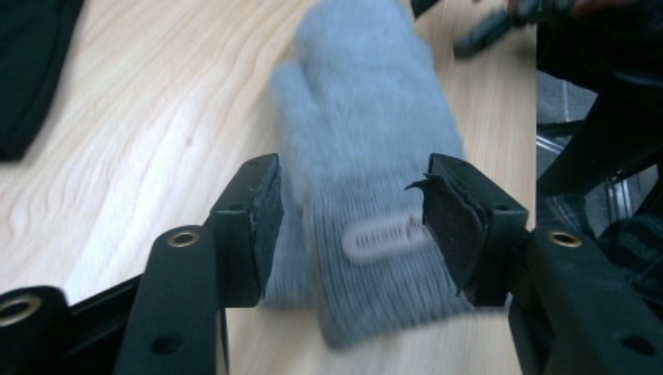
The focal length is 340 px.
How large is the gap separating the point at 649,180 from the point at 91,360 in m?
1.636

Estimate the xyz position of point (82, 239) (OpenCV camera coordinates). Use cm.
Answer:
(-12.5, 2.6, 16.8)

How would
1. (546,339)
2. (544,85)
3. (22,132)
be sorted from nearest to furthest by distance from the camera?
(546,339) < (22,132) < (544,85)

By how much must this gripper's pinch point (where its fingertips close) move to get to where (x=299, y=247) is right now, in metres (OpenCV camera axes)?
(-0.027, 0.029, 0.066)

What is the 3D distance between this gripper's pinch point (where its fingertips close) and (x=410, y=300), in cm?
7.1

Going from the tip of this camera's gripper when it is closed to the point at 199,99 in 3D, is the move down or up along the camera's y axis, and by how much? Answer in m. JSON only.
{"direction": "up", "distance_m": 0.061}

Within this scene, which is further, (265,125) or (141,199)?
(265,125)

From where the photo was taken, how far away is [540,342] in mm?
65

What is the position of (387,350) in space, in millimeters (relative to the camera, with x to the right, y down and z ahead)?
(28, 84, 174)

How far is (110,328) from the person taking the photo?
0.209ft

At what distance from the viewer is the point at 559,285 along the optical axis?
0.198ft

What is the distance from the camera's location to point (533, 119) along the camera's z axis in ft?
0.955

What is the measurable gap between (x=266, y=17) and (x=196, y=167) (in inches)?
6.17

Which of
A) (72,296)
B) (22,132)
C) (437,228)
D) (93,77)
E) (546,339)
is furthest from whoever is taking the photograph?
(93,77)

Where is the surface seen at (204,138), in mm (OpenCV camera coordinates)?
(-80, -31, 211)

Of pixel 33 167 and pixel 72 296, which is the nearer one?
pixel 72 296

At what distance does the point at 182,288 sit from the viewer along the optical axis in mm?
61

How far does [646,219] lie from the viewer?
342mm

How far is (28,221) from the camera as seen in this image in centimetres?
16.7

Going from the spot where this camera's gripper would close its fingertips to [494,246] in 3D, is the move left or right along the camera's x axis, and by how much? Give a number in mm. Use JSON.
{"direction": "right", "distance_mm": 28}

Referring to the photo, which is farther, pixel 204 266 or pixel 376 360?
pixel 376 360

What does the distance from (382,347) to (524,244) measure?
0.393ft

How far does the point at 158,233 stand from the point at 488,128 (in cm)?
24.8

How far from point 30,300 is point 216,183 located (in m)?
0.142

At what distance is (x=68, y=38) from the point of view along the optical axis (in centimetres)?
22.1

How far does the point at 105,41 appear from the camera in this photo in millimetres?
233

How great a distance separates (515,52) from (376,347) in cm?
31.5
